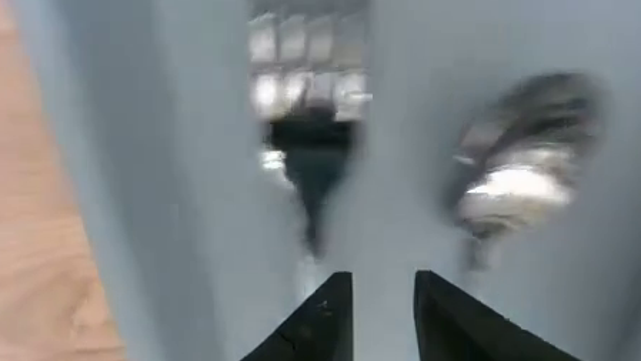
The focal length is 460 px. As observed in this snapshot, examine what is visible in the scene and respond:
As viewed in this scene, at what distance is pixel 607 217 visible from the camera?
141 mm

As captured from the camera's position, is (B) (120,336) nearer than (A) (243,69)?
No

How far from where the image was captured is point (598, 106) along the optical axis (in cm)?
12.8

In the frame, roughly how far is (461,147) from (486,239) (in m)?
0.030

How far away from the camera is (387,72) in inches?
4.87

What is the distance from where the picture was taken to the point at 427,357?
0.292ft

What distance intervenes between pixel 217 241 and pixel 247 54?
5.8 centimetres

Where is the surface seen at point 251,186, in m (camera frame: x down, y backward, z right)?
(0.002, -0.138, -0.020)

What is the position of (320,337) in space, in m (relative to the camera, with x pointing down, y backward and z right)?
(0.024, -0.069, 0.000)

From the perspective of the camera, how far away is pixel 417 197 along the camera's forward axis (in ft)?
0.451

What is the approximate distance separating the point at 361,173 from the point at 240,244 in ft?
0.146

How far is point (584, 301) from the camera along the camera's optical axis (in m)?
0.151

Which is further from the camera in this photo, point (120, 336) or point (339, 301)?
point (120, 336)

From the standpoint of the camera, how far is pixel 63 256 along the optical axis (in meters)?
0.137

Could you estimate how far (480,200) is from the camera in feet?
0.426

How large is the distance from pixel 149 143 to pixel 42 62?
3.2 centimetres

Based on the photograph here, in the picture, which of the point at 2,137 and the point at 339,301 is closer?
the point at 339,301

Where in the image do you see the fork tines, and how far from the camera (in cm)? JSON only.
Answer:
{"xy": [307, 69], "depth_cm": 12.2}
